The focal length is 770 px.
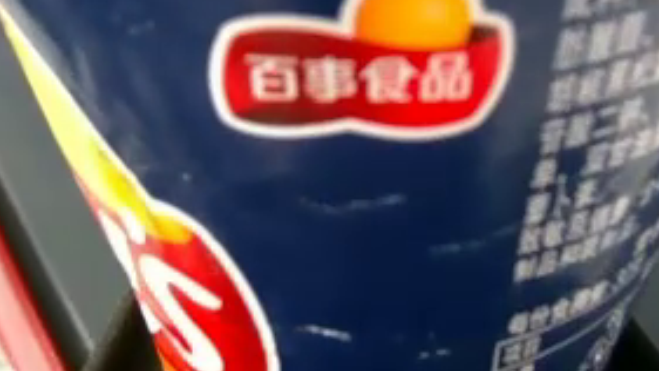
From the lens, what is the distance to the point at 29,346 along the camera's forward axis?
25.8 centimetres

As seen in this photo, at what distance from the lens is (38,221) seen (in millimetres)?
286

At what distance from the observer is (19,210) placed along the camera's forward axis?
29.1 cm

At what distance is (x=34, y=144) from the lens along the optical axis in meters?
0.315

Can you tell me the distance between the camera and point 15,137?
31.8 centimetres
